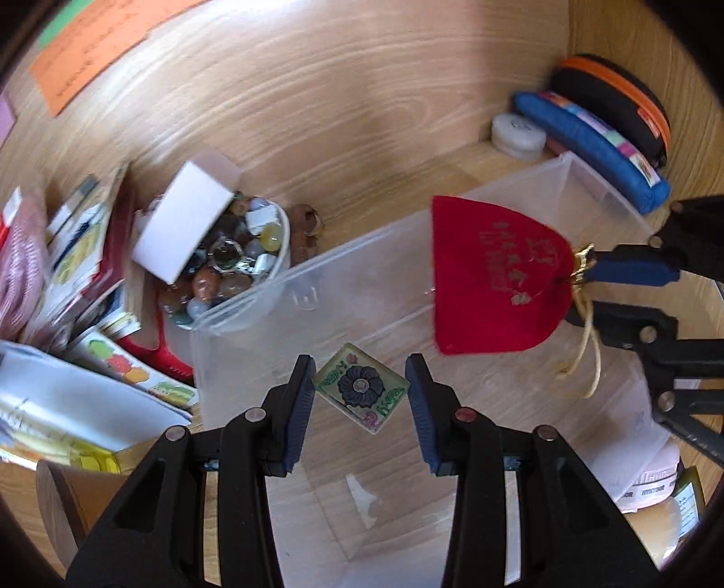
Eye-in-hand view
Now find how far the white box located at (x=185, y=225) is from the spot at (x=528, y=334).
17.0 centimeters

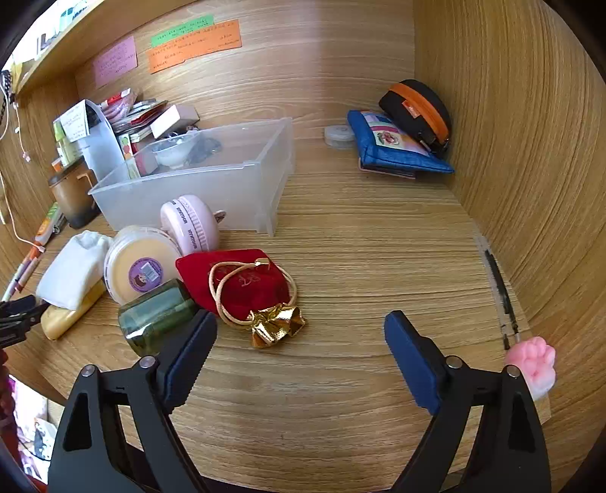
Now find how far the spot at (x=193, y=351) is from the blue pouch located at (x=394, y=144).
29.0 centimeters

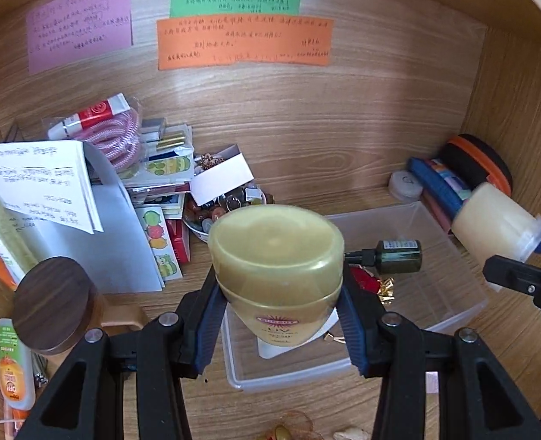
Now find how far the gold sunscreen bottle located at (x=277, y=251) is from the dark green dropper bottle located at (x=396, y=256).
24.2 centimeters

